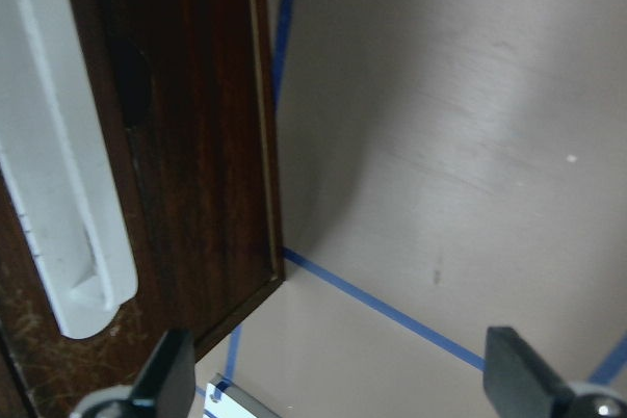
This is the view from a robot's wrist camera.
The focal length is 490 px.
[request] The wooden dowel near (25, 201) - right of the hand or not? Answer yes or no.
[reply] not in the image
